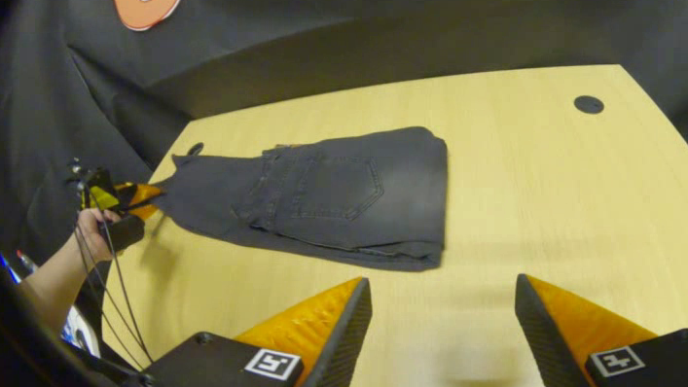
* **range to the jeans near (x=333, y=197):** 36 cm
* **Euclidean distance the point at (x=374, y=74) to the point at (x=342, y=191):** 29 cm
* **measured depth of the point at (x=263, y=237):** 40 cm
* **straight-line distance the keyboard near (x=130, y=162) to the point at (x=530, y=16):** not visible
